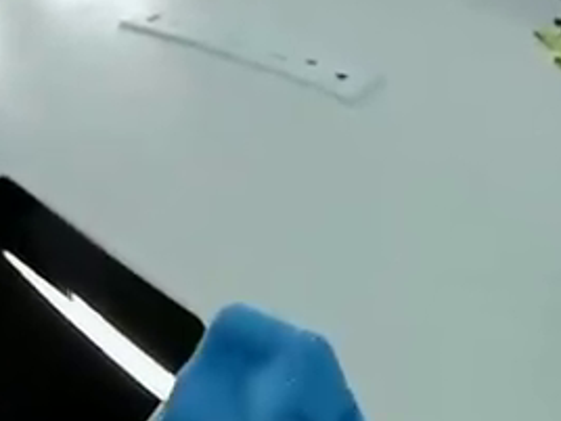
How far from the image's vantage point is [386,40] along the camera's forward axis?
430 mm

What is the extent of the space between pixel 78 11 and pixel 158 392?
512 mm

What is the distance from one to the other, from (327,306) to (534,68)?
15.69 inches

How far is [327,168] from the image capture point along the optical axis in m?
0.303

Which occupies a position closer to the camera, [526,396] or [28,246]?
[526,396]

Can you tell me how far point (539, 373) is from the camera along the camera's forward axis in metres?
0.210

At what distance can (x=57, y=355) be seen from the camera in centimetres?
20.6

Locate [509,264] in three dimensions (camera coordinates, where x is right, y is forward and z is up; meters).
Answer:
(0.148, 0.257, -0.030)

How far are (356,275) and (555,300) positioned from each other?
135 millimetres

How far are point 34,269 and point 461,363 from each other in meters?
0.257

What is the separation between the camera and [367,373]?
21.1cm

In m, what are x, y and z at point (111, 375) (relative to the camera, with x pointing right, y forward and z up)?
(-0.086, 0.200, -0.082)

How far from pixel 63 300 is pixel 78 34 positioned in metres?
0.362

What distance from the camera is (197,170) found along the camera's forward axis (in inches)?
11.82

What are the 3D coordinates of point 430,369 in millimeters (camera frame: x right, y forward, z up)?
(80, 213, -81)

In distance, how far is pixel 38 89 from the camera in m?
0.381

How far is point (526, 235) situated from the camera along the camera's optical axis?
0.898 ft

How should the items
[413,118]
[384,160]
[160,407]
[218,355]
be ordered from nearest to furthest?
[218,355]
[160,407]
[384,160]
[413,118]

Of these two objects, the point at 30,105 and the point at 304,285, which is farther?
the point at 30,105

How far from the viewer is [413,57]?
1.346 ft

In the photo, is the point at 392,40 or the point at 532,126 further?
the point at 392,40

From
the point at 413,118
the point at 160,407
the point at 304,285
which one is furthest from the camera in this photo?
the point at 413,118

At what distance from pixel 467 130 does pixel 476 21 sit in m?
0.252
